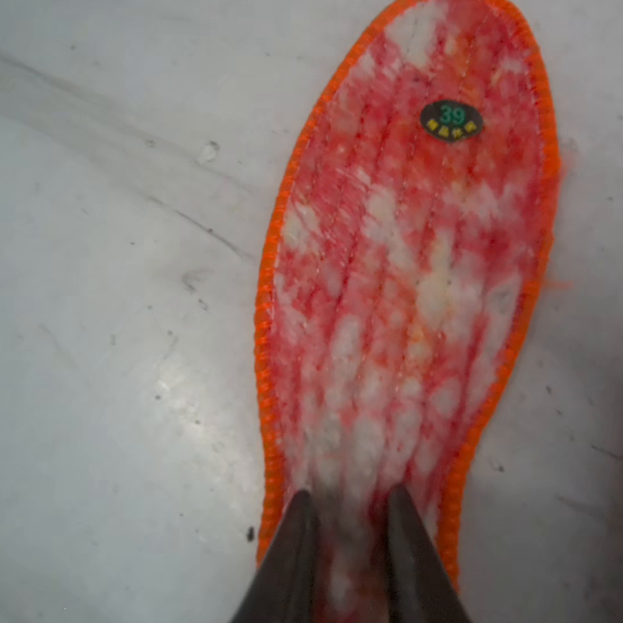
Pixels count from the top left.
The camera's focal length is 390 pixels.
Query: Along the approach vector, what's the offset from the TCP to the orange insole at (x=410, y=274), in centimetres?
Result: 3.0 centimetres
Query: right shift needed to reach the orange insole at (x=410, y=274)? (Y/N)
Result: Y
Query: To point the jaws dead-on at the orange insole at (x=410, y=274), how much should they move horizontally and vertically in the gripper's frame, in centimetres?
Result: 1.5 centimetres to the right; 4.6 centimetres up
